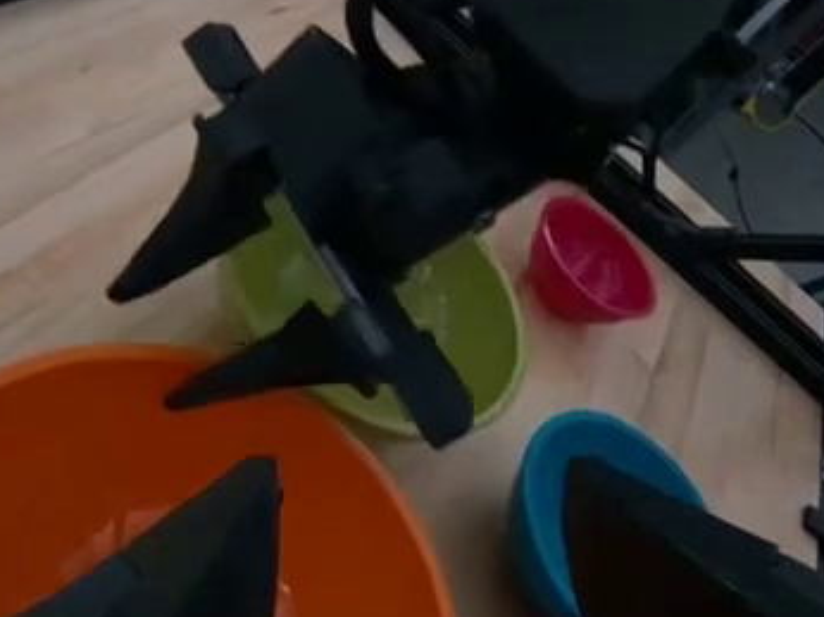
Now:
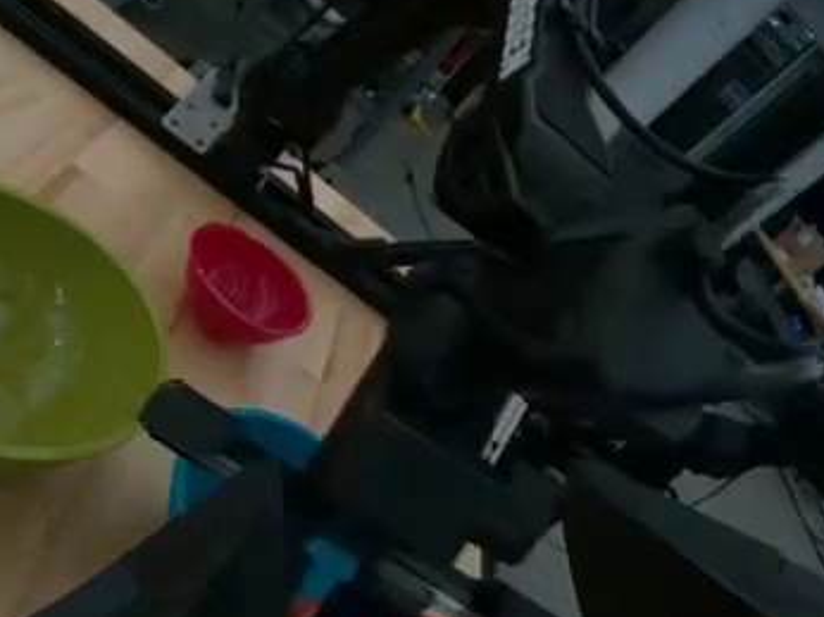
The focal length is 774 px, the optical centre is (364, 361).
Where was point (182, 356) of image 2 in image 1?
[525, 327]
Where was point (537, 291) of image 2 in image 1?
moved
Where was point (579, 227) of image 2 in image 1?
moved
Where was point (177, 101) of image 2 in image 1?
hidden
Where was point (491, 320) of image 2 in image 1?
moved
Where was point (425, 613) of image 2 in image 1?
out of view
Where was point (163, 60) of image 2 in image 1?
hidden
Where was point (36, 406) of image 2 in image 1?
hidden
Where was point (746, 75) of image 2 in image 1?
out of view
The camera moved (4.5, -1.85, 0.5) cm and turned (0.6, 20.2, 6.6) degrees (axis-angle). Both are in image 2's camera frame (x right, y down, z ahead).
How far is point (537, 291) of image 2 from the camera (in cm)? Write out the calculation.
In image 1: it moved, so can't triangulate
Depth by eye ≈ 25.9 cm
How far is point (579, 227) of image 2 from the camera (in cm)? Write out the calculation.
In image 1: it moved, so can't triangulate
Depth by eye ≈ 26.4 cm
